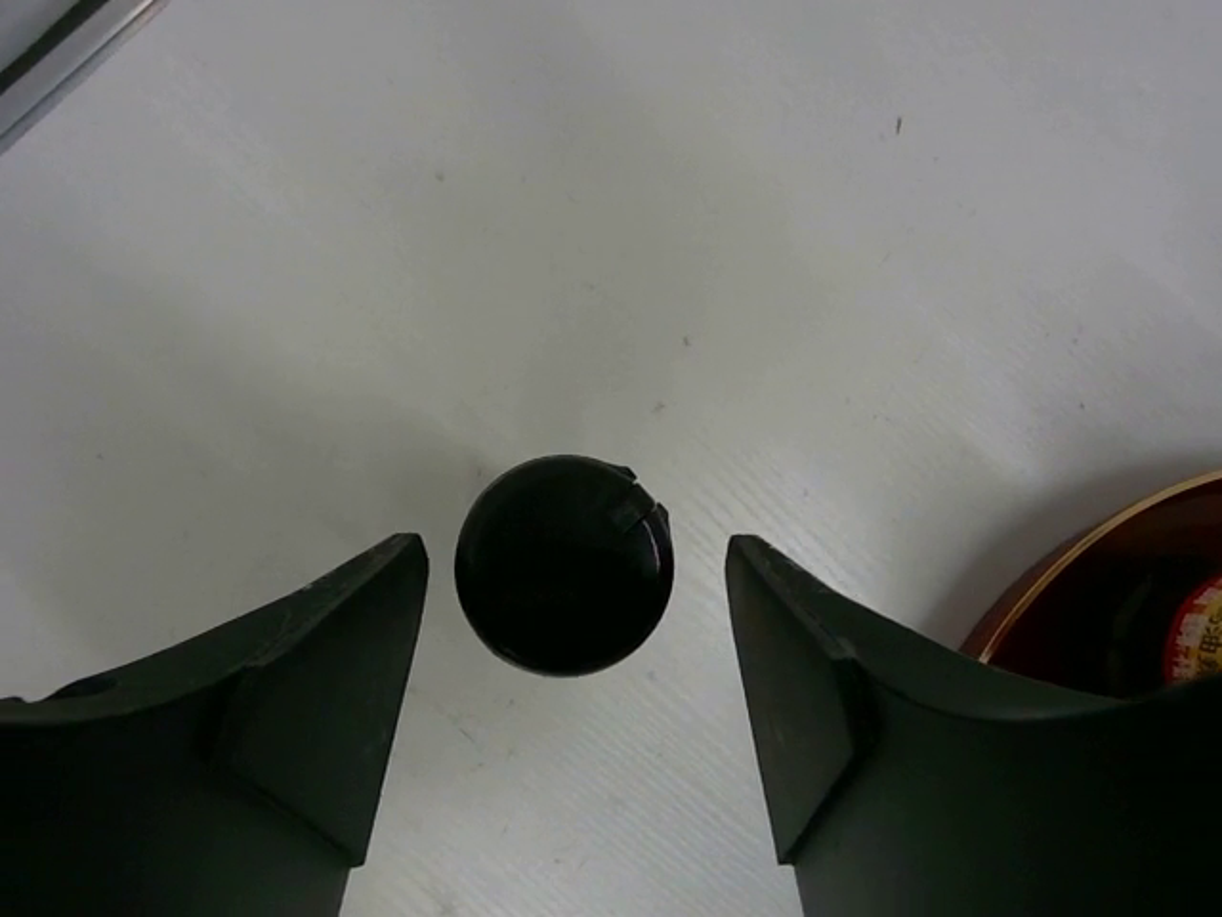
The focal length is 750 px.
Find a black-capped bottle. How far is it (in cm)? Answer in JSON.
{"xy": [566, 574], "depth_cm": 13.6}
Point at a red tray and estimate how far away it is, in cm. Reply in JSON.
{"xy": [1098, 562], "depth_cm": 24.9}
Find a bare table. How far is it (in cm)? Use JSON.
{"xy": [573, 191], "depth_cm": 25.0}
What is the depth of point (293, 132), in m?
0.241
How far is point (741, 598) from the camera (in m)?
0.134
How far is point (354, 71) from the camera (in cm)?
24.5
